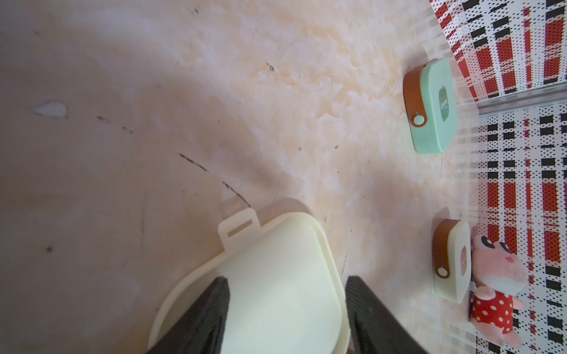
The gap between the jaw tips and the mint green case at pixel [432, 137] is about 0.252 metres.
